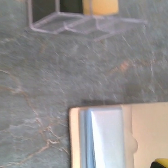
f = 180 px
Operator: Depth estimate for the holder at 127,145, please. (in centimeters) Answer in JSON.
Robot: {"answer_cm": 24.3}
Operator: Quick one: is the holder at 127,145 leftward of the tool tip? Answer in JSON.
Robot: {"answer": false}
